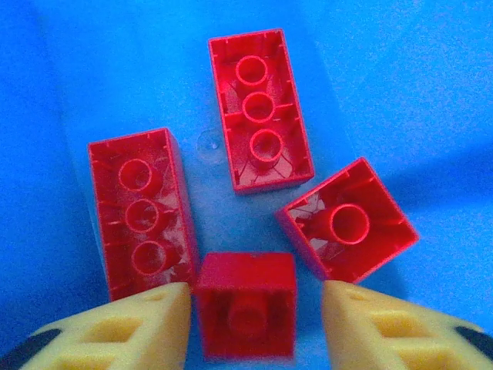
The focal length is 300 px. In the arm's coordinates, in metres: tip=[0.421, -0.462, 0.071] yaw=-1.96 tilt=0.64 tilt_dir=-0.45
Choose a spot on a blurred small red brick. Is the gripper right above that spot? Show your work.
Blurred small red brick: pixel (246, 304)
Going straight down, the gripper lands at: (254, 299)
Offset right in the picture ≈ -0.002 m
Offset up in the picture ≈ 0.000 m
Picture right, in the arm's axes = (cos(yaw), sin(yaw)) = (cos(-1.96), sin(-1.96)) = (-0.379, -0.925)
Picture up, in the arm's axes = (-sin(yaw), cos(yaw)) = (0.925, -0.379)
Move = offset right × picture right + offset up × picture up = -0.002 × (-0.379, -0.925) + 0.000 × (0.925, -0.379) = (0.001, 0.002) m
Goal = tip + move = (0.421, -0.462) + (0.001, 0.002) = (0.422, -0.460) m
Distance to move = √(0.001² + 0.002²) = 0.002 m
Lined up (within 0.02 m)? 0.002 < 0.02, so yes
